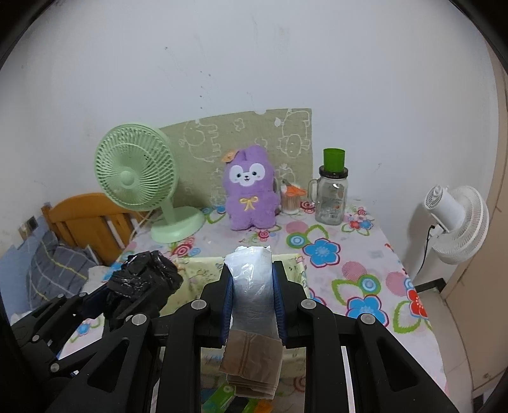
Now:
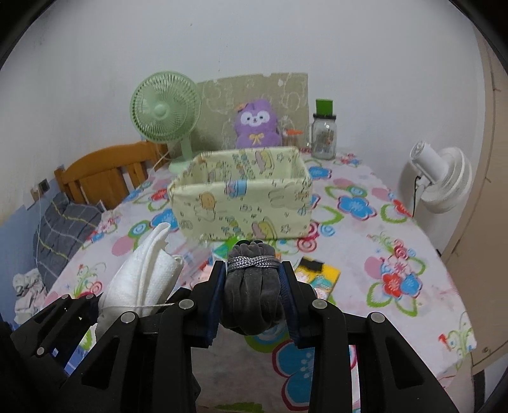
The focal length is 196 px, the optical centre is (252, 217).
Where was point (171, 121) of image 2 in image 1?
[141, 190]
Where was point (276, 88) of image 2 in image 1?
[272, 129]
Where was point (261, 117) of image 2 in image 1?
[254, 172]
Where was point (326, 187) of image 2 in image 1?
[333, 282]
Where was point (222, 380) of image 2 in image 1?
out of view
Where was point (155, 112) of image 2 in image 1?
[121, 180]
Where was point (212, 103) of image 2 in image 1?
[195, 150]
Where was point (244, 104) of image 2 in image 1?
[234, 152]
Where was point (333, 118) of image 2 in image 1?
[345, 175]
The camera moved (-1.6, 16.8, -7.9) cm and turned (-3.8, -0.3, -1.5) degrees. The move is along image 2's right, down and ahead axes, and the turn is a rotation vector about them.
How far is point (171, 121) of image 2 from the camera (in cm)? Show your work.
In image 1: (141, 190)
Lens distortion: too large to triangulate
Depth by eye: about 45.0 cm
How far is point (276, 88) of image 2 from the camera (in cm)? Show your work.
In image 1: (272, 129)
Lens distortion: too large to triangulate
Depth by eye: about 56.0 cm
